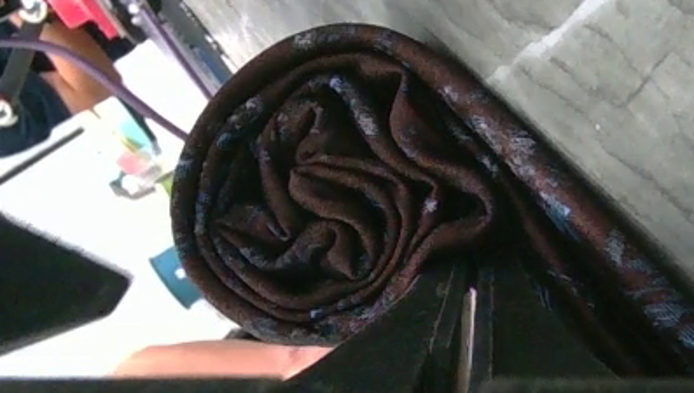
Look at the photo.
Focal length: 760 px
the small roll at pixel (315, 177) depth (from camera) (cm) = 14
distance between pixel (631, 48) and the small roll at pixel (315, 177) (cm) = 7
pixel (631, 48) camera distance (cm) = 7
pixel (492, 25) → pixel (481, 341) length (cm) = 4
